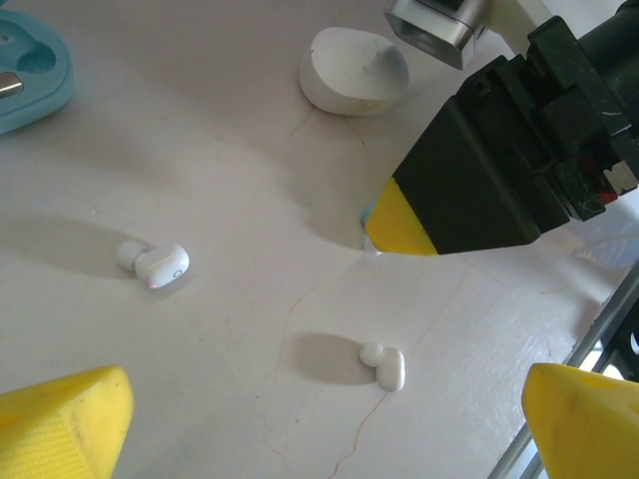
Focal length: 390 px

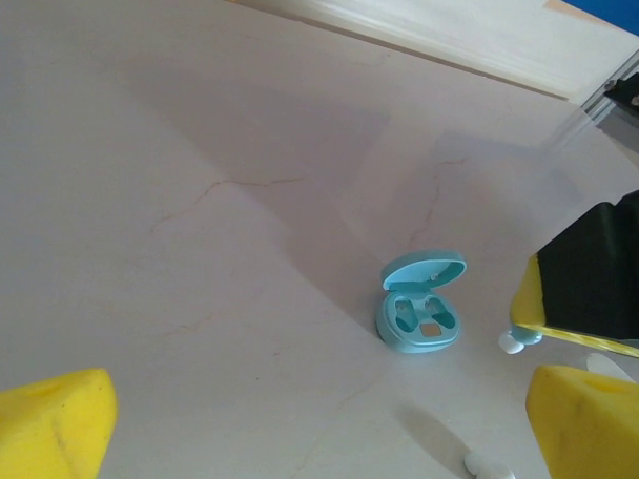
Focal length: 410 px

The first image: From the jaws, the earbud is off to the left as seen in the photo.
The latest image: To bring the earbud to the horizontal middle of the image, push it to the left.
